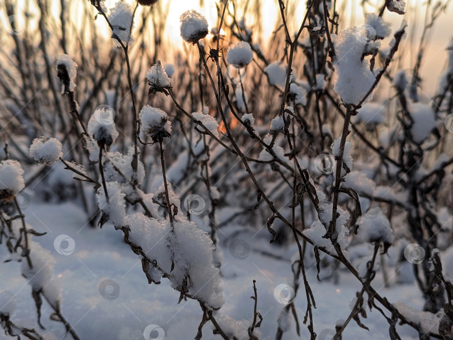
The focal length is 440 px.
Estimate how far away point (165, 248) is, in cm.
30.2
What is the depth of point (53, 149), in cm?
29.7
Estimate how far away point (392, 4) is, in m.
0.252
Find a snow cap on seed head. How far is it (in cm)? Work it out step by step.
Position in the image: (102, 127)
Opposite edges: (96, 108), (108, 146)
Span in the image = √((108 - 96)² + (146 - 108)²) = 40 px
Real span ≈ 2.5 cm
Depth = focal length · real span / span in the image = 440 · 2.5 / 40 = 27.5 cm
